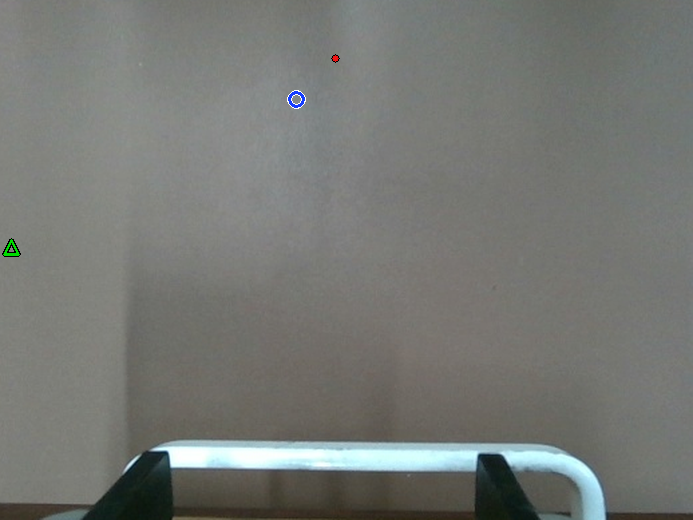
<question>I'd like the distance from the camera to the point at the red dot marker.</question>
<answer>It's about 33.4 cm away.</answer>
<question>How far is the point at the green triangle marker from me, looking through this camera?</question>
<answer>About 34.0 cm.</answer>
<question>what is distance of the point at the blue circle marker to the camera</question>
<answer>Around 33.4 cm.</answer>
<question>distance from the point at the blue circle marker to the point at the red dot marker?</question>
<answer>Close to 3.6 cm.</answer>
